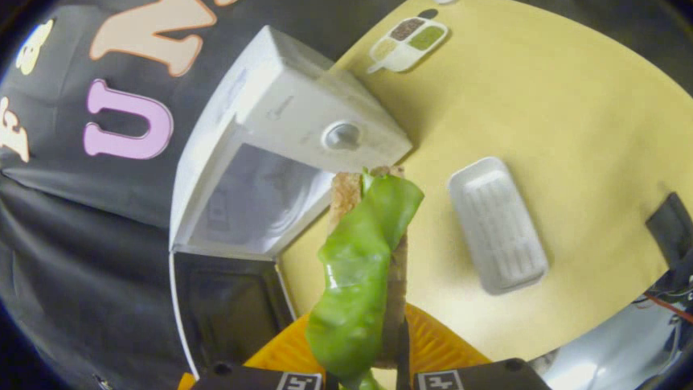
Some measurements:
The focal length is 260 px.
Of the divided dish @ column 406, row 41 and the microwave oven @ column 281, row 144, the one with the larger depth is the divided dish.
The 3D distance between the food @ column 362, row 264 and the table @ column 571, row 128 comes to 31.6 cm.
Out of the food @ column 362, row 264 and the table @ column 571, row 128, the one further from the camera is the table.
